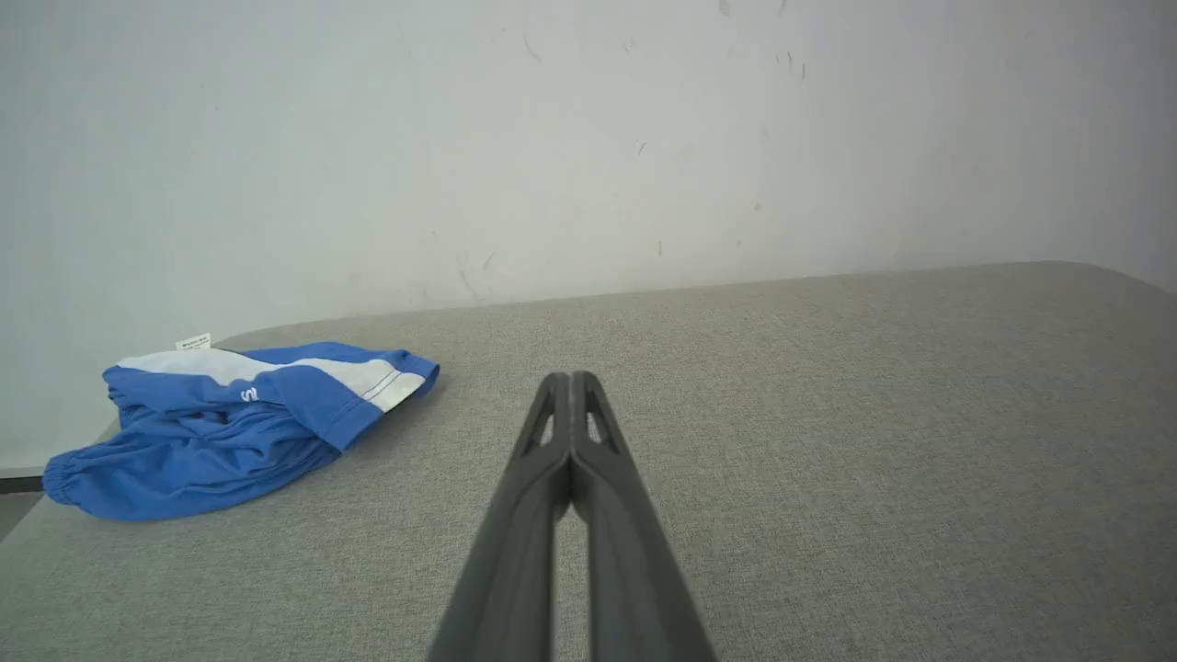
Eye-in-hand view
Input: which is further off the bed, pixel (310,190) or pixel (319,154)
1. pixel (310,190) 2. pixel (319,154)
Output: 2. pixel (319,154)
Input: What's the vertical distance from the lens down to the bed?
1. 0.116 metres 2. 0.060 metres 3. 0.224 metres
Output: 3. 0.224 metres
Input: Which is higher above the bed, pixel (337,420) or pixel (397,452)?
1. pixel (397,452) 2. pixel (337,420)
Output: 2. pixel (337,420)
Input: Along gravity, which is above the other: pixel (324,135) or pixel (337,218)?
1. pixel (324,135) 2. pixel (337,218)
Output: 1. pixel (324,135)
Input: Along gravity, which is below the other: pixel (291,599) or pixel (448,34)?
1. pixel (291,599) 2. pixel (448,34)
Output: 1. pixel (291,599)
